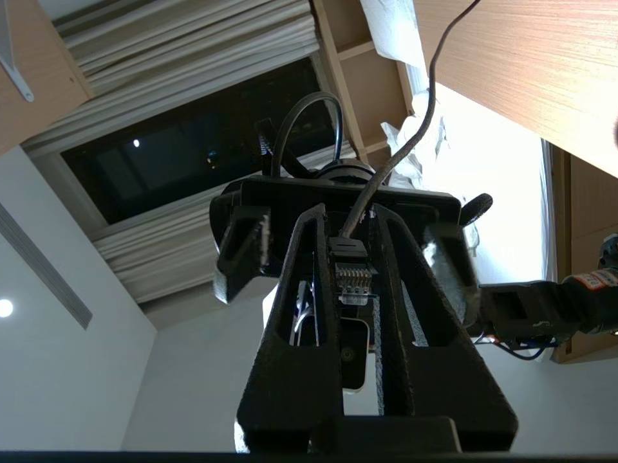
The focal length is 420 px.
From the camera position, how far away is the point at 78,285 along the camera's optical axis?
7.950ft

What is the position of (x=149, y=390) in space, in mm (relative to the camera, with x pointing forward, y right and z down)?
(2591, -994, 992)

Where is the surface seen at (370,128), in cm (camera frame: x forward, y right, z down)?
(266.3, 38.8, -65.4)

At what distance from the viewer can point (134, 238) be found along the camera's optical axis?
9.116 feet

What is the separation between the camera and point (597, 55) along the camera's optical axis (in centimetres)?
49.0

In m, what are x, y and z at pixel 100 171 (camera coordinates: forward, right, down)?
(2.676, -1.335, -0.384)

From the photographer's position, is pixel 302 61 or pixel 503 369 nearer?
pixel 503 369

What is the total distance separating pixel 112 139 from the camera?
101.52 inches

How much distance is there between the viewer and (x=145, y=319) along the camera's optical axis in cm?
297.1

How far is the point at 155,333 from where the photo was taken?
3.023m

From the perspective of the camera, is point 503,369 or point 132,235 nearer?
point 503,369

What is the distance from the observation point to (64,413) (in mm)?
2013

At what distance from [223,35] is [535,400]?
7.759 ft

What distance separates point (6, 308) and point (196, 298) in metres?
1.279

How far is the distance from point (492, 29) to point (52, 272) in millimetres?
2359

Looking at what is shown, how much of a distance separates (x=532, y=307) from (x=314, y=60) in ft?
7.183

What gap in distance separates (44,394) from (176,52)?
181.7 centimetres

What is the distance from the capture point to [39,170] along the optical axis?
2.551 m

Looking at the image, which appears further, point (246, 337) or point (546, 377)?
point (246, 337)

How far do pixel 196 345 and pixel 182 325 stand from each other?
0.961 feet

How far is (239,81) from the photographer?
7.777 feet
